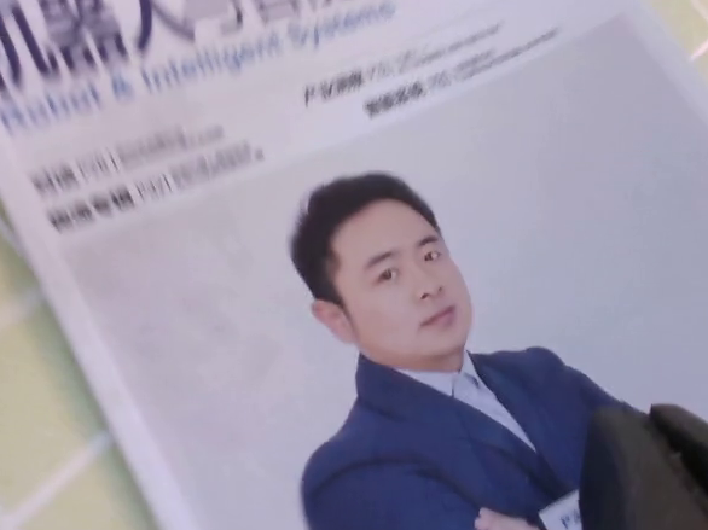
The surface at (63, 333) and the surface at (626, 120): how much farther off is the second one?
4.4 inches
Measure the surface at (626, 120) to the surface at (309, 205), straight line.
6.6 inches
distance camera the surface at (309, 205)
10.8 inches
I need to know: is the surface at (378, 227) over 20 inches from the camera?
No
What's the depth of the surface at (47, 376) in this frame?
9.0 inches
